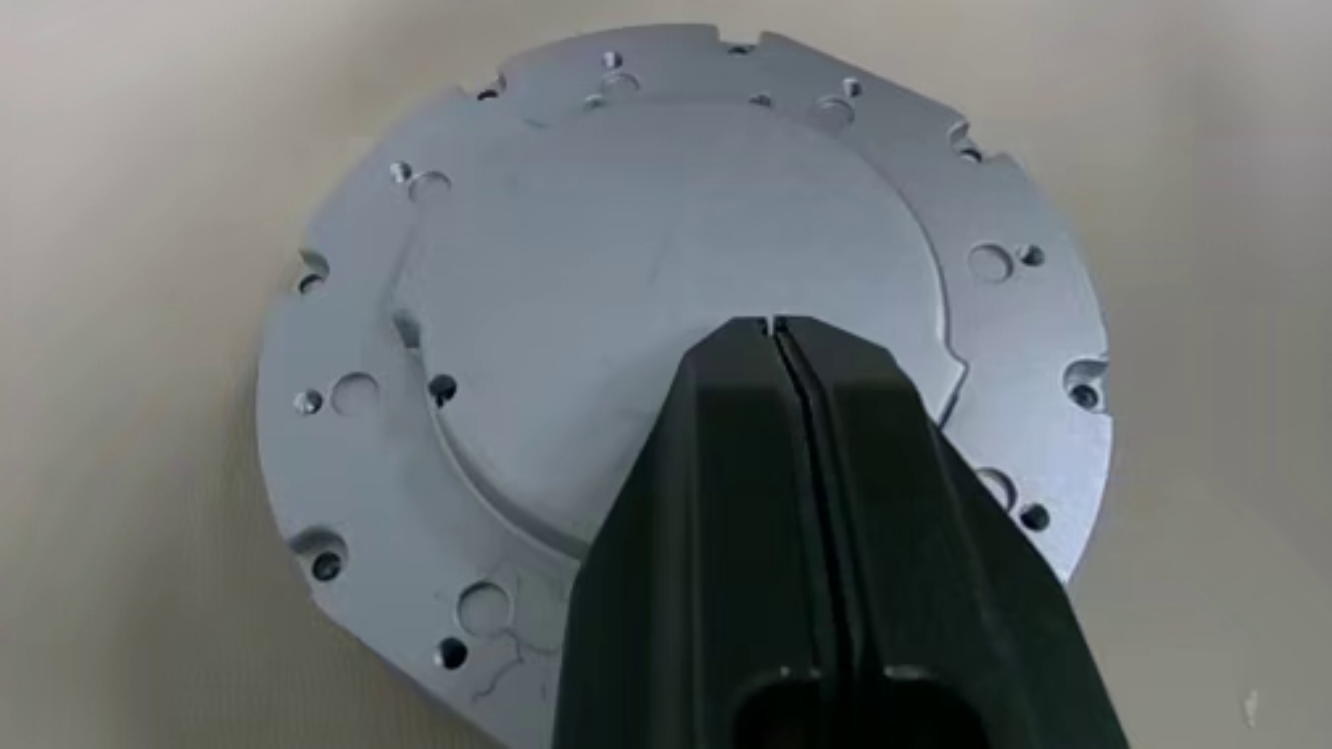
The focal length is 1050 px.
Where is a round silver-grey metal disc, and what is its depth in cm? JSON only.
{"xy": [523, 257], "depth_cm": 11.0}
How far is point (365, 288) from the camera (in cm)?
11.1
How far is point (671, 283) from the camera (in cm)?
10.8
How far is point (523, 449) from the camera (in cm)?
9.9
